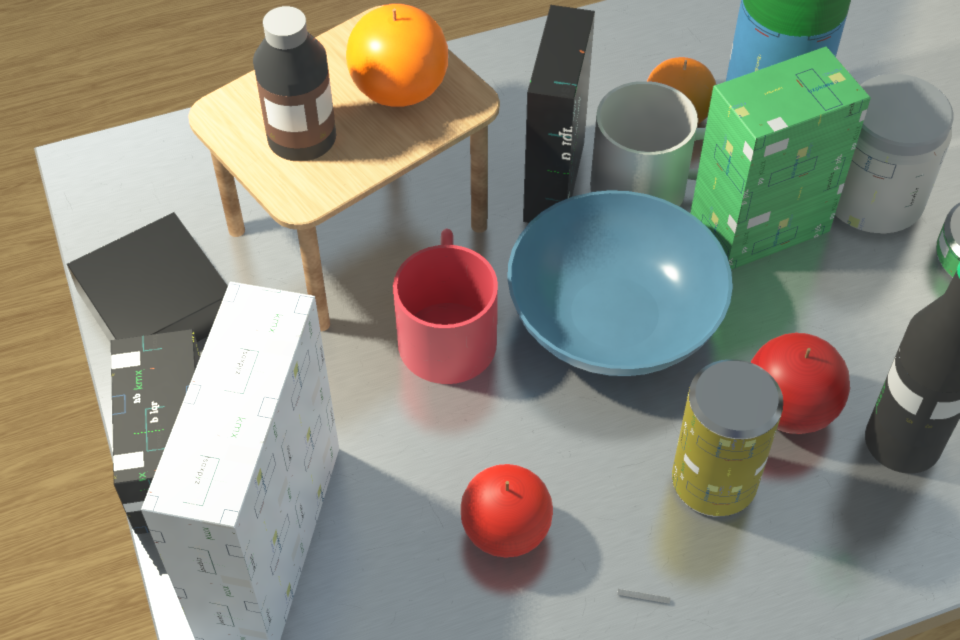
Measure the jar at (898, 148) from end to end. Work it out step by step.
Actual size: about 13.4 cm
Edge pixels: (882, 232), (912, 76)
Size in pixels = sqrt((912 - 882)^2 + (232 - 76)^2) = 159 px
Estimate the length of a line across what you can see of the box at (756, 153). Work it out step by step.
Actual size: about 12.1 cm
Edge pixels: (703, 144), (847, 170)
Size in pixels = sqrt((847 - 703)^2 + (170 - 144)^2) = 146 px
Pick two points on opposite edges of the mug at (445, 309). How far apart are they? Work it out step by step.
Actual size: about 12.4 cm
Edge pixels: (445, 229), (445, 383)
Size in pixels = 383 - 229 = 154 px
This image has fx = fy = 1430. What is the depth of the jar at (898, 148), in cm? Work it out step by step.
Depth = focal length * actual size / size in pixels = 1430 * 13.4 / 159 = 120.5 cm
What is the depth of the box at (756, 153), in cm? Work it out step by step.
Depth = focal length * actual size / size in pixels = 1430 * 12.1 / 146 = 118.5 cm
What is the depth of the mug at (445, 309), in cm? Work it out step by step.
Depth = focal length * actual size / size in pixels = 1430 * 12.4 / 154 = 115.1 cm
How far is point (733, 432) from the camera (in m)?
0.986
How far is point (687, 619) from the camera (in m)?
1.035
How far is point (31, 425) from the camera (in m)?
1.996
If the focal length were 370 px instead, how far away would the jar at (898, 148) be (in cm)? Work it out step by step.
Depth = focal length * actual size / size in pixels = 370 * 13.4 / 159 = 31.2 cm
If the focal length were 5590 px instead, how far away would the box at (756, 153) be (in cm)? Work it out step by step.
Depth = focal length * actual size / size in pixels = 5590 * 12.1 / 146 = 463.3 cm
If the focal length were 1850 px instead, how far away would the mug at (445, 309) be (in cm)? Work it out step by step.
Depth = focal length * actual size / size in pixels = 1850 * 12.4 / 154 = 149.0 cm
